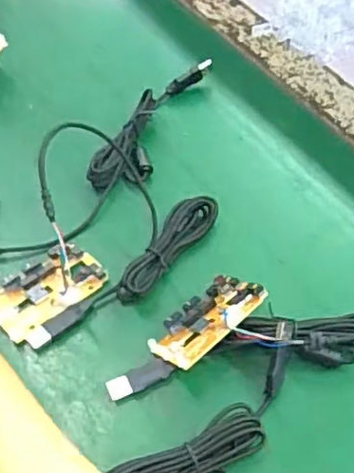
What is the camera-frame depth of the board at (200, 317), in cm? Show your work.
Edges: (161, 360), (249, 282)
Physical span parallel to the image plane ~ 7.8 cm
Span in the image = sqrt((249 - 161)**2 + (360 - 282)**2) = 118 px
Focal length ~ 600 px
Distance from the camera = focal length * physical span / span in the image = 600 * 7.8 / 118 = 39.7 cm
